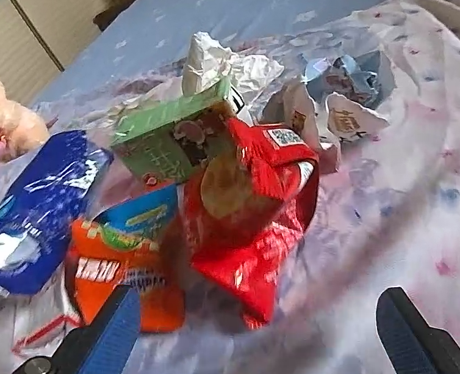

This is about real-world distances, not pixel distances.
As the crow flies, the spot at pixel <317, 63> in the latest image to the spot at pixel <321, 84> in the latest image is two centimetres.
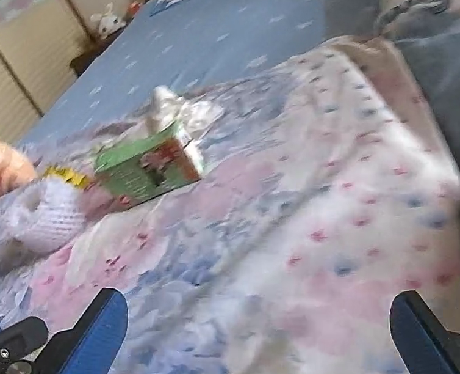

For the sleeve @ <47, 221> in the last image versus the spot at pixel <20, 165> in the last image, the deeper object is the spot at pixel <20, 165> in the last image.
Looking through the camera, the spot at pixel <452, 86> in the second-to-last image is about eighteen centimetres away.
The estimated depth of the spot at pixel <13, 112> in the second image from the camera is one hundred seventy-eight centimetres.
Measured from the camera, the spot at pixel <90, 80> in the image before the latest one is eighty-five centimetres away.
